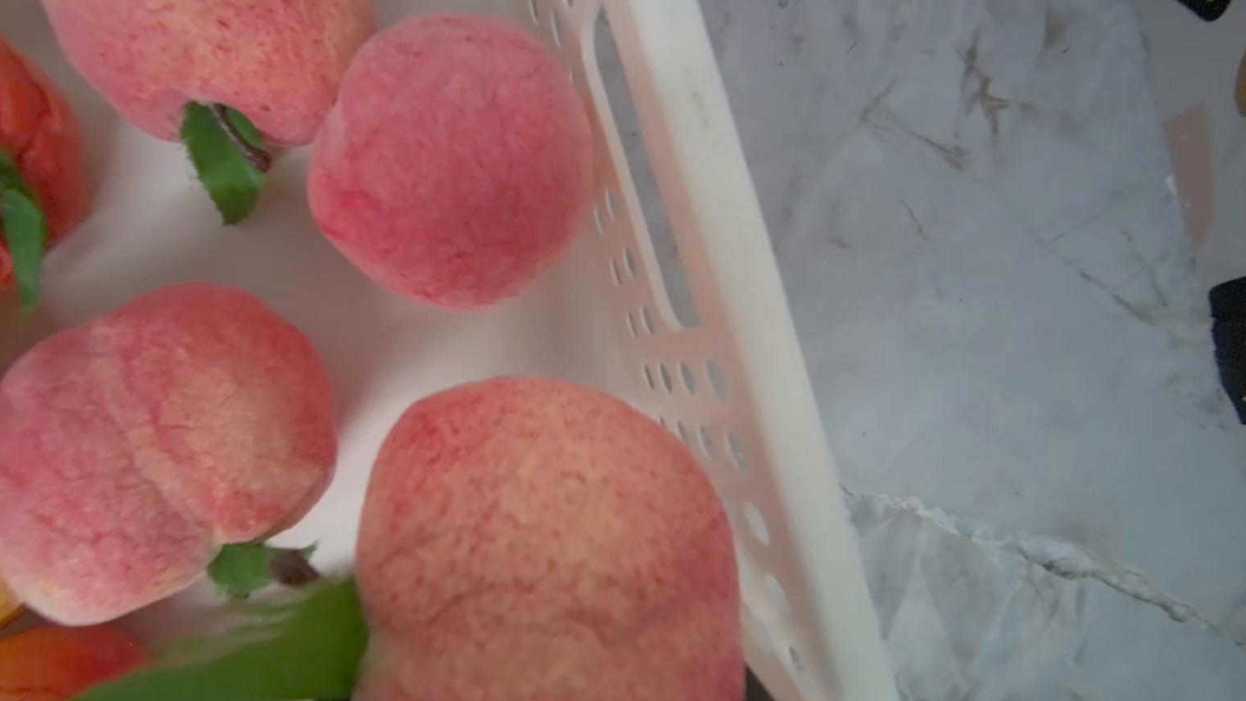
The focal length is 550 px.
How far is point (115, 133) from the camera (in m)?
0.169
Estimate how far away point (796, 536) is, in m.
0.103
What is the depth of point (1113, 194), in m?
0.191
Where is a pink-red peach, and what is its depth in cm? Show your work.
Pixel: (549, 601)
Edge pixels: (366, 618), (740, 618)
Apparent size = 740 - 366 = 374 px
True size ≈ 4.8 cm
Depth = focal length * true size / apparent size = 550 * 4.8 / 374 = 7.1 cm
